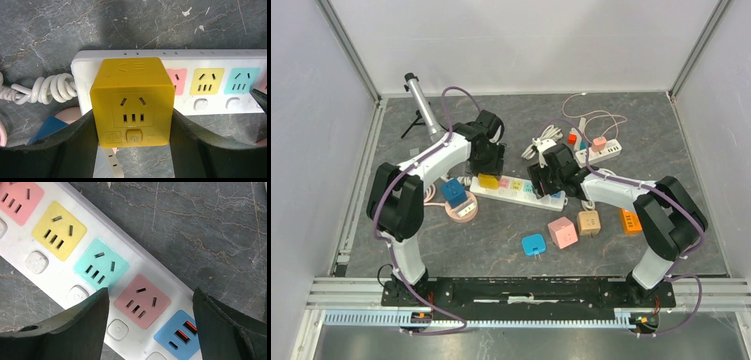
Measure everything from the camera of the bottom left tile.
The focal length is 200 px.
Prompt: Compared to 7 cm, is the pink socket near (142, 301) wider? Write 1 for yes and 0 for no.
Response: 0

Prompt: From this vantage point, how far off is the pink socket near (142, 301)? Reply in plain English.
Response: From where the picture was taken, the pink socket near (142, 301) is about 15.3 cm away.

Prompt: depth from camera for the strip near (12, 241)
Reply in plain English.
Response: The z-distance from the camera to the strip near (12, 241) is 15.3 cm.

